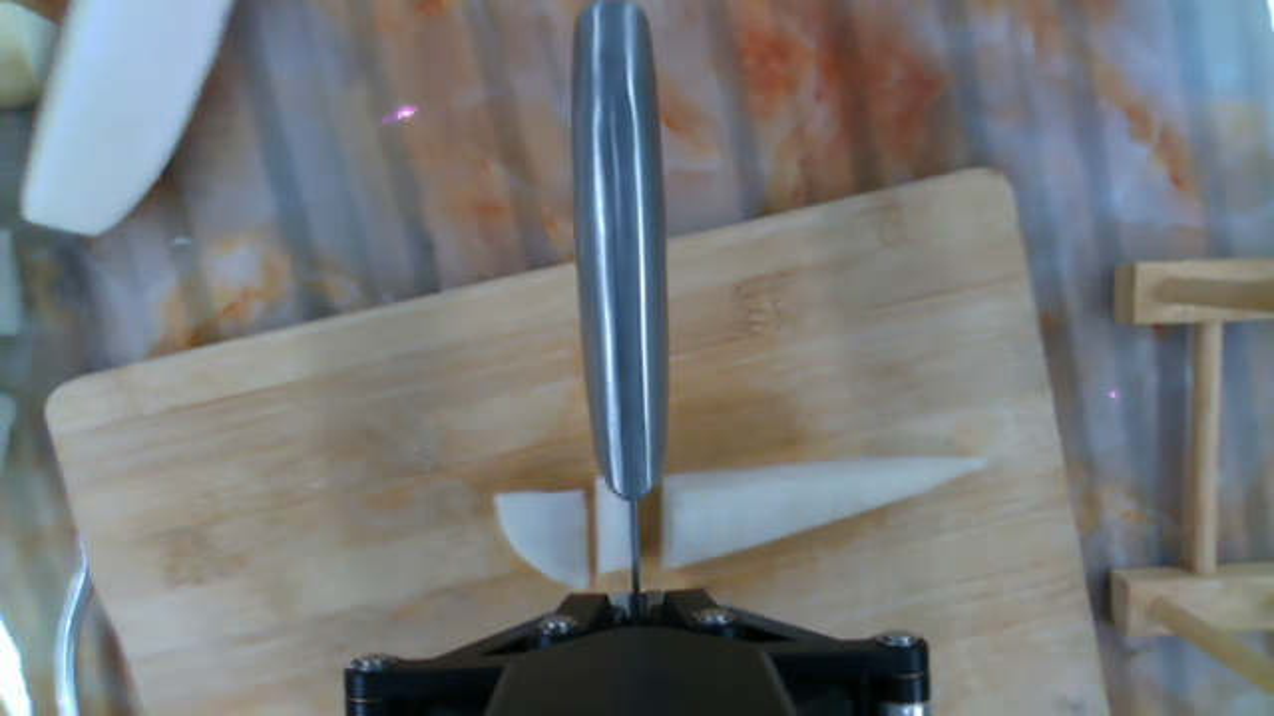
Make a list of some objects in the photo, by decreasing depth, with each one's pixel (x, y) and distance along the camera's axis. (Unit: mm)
- wooden rack: [1201, 603], 326 mm
- white vegetable piece: [10, 287], 314 mm
- wooden cutting board: [255, 518], 312 mm
- white vegetable piece: [548, 530], 308 mm
- white vegetable piece: [705, 516], 293 mm
- white vegetable piece: [126, 78], 289 mm

